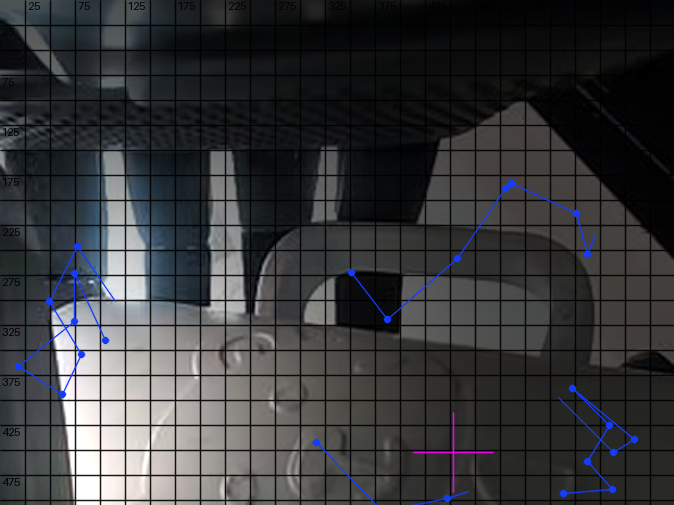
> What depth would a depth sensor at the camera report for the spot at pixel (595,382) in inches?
2.9 in
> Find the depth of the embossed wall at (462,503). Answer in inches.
2.6 in
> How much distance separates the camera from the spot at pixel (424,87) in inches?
2.7 in
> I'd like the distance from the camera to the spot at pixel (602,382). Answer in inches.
2.9 in
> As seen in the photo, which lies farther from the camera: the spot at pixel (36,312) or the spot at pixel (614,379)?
the spot at pixel (614,379)
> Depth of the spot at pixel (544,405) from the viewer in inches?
2.8 in
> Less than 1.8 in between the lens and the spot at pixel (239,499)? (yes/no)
no
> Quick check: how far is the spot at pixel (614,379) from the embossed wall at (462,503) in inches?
0.8 in
